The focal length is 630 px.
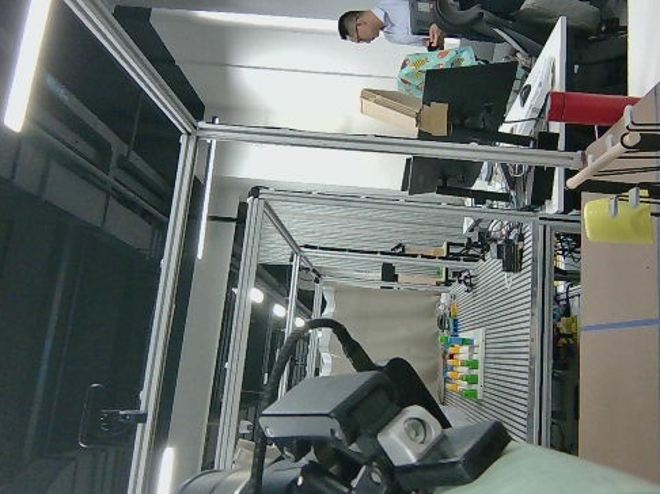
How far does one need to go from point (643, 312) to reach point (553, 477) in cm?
89.7

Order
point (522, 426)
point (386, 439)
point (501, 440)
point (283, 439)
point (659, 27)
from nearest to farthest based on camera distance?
point (501, 440), point (386, 439), point (283, 439), point (659, 27), point (522, 426)

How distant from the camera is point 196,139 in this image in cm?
144.0

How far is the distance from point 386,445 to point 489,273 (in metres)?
2.477

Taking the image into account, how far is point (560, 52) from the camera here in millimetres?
2069

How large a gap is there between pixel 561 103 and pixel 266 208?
1193 millimetres

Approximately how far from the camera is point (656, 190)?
0.863 metres

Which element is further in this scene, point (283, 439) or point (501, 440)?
point (283, 439)

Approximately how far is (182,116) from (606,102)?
88.6cm

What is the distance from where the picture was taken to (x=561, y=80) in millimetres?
2060

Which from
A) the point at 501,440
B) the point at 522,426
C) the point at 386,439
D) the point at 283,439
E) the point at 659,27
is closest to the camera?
the point at 501,440

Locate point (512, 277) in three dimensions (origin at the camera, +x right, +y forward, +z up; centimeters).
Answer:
(66.6, 225.5, -11.2)

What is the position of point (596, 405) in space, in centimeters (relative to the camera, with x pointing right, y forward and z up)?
(52.9, 122.9, -31.4)

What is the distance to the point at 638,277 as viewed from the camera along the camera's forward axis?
1053 mm

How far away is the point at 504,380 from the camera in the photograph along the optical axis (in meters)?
2.266

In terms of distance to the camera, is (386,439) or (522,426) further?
(522,426)

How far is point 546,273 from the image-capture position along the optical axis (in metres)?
1.960

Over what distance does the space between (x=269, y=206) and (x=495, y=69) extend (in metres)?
0.913

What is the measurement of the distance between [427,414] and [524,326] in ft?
5.918

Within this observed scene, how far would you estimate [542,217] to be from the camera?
1970 millimetres

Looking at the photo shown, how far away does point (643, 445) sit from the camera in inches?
39.74

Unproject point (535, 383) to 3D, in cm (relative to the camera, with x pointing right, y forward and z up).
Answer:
(62.2, 188.2, -41.3)
